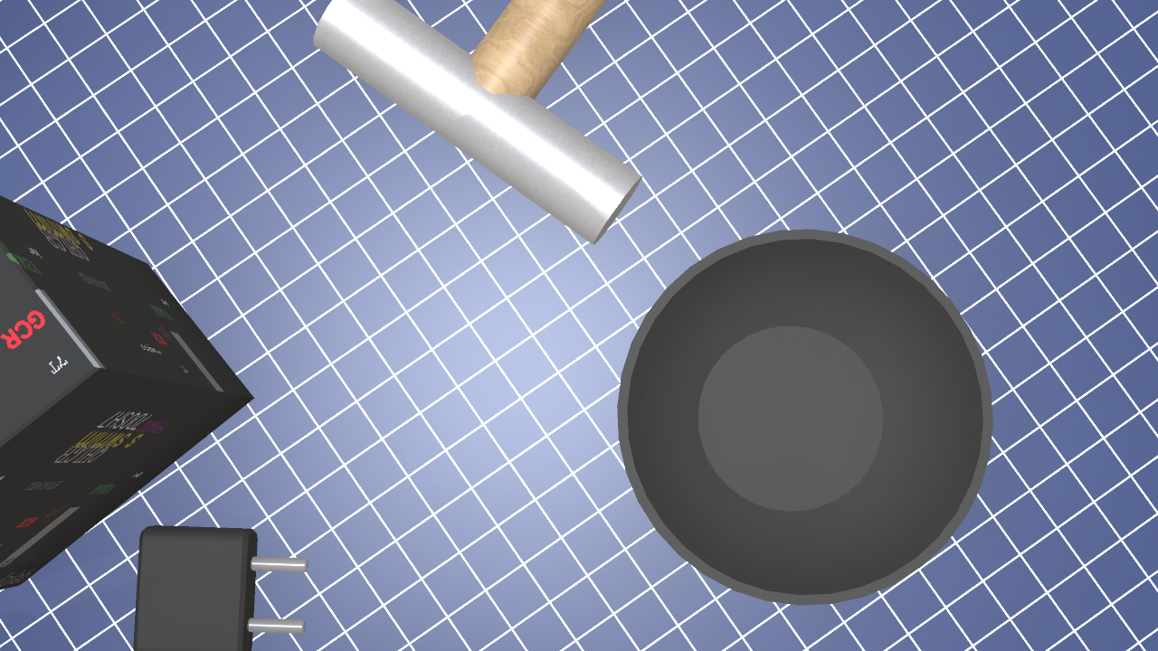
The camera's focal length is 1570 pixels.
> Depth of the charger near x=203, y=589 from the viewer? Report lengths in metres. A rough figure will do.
0.48m
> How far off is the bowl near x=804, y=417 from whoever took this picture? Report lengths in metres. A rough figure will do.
0.50m
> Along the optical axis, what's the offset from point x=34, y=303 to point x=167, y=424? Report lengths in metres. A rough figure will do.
0.10m
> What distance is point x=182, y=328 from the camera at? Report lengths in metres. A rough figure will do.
0.47m
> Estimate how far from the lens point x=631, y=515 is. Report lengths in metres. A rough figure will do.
0.50m
